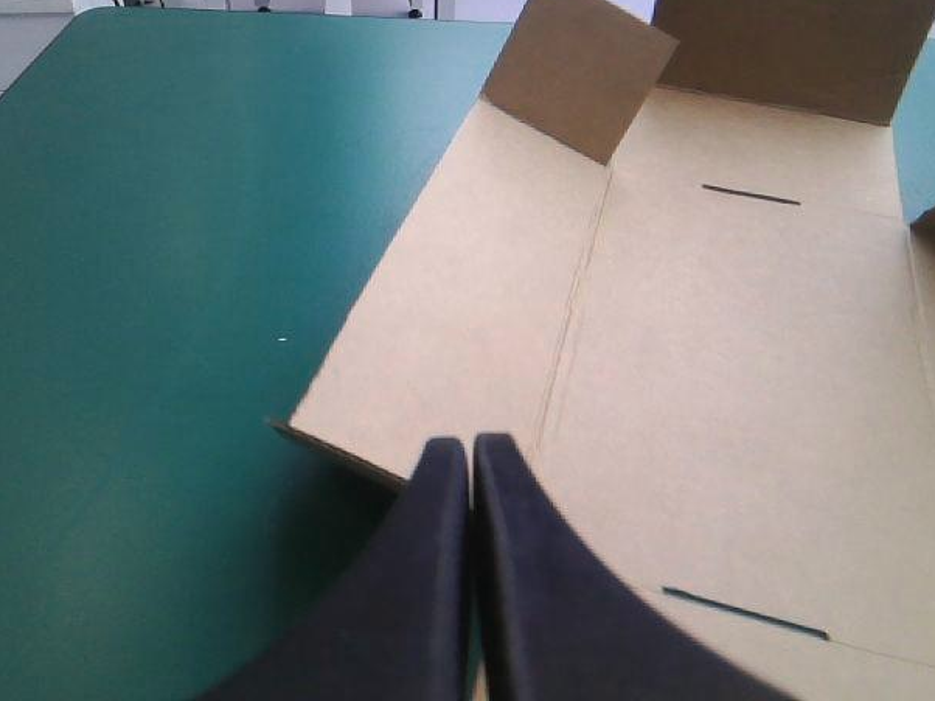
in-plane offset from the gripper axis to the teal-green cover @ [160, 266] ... left: 168mm, then down: 69mm
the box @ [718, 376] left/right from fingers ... right: 110mm
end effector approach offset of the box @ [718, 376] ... 196mm
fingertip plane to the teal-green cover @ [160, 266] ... 308mm
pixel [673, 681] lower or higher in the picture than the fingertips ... lower
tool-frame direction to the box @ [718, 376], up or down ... down
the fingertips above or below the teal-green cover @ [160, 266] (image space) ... below
